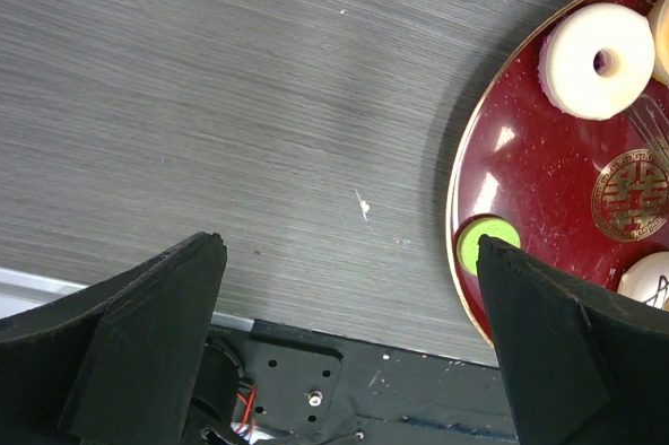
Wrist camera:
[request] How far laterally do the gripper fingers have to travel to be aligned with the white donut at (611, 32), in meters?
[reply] Right by 0.156 meters.
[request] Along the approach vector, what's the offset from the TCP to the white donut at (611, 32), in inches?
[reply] About 6.2 inches.
